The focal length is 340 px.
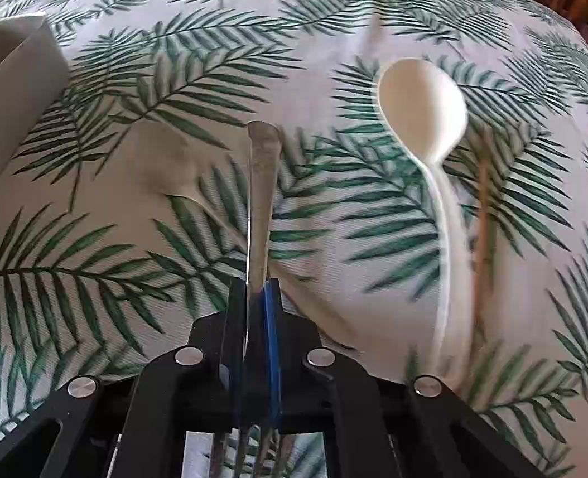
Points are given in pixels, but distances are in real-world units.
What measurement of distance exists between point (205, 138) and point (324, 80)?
8.4cm

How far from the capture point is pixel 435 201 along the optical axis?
0.525 feet

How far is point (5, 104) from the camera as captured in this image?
0.450ft

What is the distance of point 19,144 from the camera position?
162 millimetres

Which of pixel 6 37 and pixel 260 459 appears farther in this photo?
pixel 6 37

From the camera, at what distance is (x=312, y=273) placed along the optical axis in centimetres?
14.0

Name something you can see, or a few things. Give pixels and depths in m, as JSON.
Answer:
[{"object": "white spoon", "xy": [423, 108], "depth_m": 0.170}, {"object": "thin stick", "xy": [481, 220], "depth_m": 0.157}]

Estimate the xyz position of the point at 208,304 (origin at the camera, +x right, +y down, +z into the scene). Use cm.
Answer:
(-3.3, 2.6, 13.2)

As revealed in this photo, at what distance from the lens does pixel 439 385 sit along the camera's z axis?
73 mm

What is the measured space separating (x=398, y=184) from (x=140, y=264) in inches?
4.93

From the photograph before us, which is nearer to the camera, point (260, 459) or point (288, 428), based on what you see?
point (288, 428)

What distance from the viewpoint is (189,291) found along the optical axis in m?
0.133

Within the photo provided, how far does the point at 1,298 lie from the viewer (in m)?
0.120

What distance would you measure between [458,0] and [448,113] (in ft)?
0.827

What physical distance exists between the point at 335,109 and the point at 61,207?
0.158 metres

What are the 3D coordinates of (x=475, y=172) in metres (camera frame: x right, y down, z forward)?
(0.102, -0.034, 0.170)

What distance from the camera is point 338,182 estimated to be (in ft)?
0.528

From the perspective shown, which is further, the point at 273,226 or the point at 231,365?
the point at 273,226
